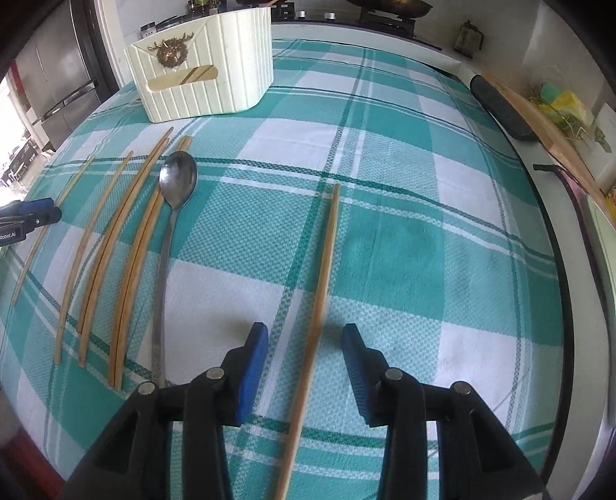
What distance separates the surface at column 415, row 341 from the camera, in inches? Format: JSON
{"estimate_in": 4.8}
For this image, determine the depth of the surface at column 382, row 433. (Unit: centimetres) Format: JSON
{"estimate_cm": 10.1}
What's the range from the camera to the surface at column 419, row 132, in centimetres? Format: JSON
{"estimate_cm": 21.2}
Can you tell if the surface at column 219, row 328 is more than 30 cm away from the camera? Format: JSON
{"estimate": false}
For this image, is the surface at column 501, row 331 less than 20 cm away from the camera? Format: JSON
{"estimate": true}
